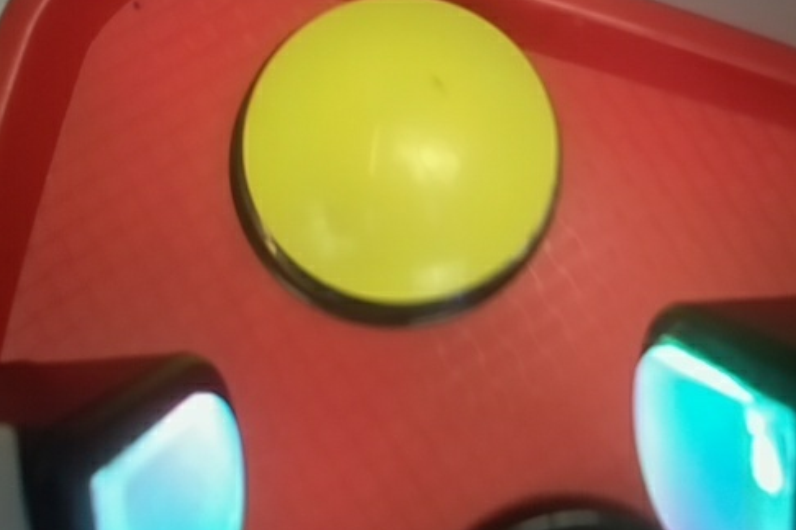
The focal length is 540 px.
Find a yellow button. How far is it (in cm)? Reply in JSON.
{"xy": [398, 144], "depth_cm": 11.4}
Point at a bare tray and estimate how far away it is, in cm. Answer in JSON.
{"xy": [46, 170], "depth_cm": 14.0}
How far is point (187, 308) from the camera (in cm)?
14.1
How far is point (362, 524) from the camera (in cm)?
14.1
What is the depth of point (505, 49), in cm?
12.4
